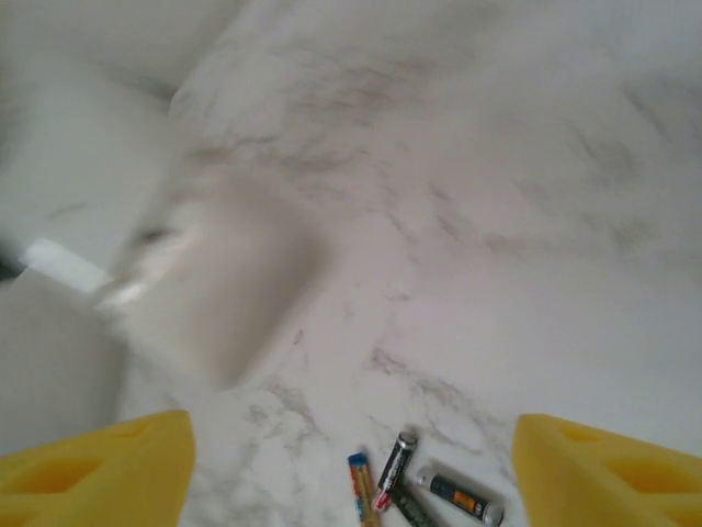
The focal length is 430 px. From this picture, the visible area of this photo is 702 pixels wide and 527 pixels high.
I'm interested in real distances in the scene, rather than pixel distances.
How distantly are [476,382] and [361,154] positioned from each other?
0.581 ft

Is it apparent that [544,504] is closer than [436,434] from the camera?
Yes

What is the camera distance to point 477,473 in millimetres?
194

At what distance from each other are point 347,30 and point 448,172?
18.9 centimetres

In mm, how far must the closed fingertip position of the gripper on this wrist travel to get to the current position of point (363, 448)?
172

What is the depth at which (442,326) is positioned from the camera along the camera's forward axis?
22.5 cm

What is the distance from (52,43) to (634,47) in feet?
2.785

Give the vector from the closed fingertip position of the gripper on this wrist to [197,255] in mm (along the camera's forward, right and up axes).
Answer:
(12, -38, 39)

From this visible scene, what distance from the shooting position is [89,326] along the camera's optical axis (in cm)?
69.9

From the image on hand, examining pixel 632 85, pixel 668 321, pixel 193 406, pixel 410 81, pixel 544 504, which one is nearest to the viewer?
pixel 544 504

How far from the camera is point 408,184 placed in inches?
10.39

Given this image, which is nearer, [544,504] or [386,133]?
[544,504]

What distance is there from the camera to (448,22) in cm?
26.4

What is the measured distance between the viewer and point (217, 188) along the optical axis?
0.103 meters

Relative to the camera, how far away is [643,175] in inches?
6.52

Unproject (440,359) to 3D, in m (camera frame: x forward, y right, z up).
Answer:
(0.222, 0.046, -0.047)

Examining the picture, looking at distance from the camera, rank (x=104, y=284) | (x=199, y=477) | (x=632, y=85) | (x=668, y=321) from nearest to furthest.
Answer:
(x=104, y=284)
(x=668, y=321)
(x=632, y=85)
(x=199, y=477)

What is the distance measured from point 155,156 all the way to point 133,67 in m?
0.794

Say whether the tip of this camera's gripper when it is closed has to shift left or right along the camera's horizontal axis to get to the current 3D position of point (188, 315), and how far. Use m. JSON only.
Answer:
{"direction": "left", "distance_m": 0.042}

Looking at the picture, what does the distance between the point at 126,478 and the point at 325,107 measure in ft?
1.093

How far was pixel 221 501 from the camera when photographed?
364 millimetres

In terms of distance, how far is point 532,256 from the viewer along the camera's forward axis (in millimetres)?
194

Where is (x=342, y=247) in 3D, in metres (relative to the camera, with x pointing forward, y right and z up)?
(0.302, -0.006, 0.014)

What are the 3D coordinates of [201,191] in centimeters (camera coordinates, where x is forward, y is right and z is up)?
(10.3, -3.6, 1.8)

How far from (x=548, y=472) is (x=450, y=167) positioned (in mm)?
190

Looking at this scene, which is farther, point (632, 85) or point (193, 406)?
point (193, 406)

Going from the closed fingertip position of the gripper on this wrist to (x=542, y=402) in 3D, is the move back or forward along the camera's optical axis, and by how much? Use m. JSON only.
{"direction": "forward", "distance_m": 0.085}
